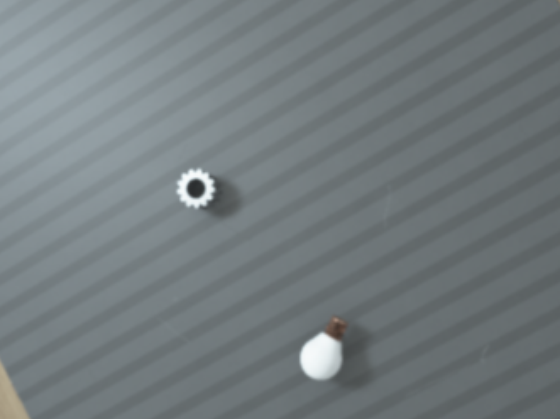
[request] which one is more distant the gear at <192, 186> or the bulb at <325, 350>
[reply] The gear is deeper.
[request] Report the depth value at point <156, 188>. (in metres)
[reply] About 0.368 metres from the camera.
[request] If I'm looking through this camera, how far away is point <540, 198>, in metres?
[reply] That's 0.308 metres.
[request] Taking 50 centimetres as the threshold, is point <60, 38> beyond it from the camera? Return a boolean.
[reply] False
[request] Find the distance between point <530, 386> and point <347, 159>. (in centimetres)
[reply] Approximately 21.0 centimetres.
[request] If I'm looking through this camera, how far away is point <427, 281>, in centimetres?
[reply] Approximately 32.0 centimetres.
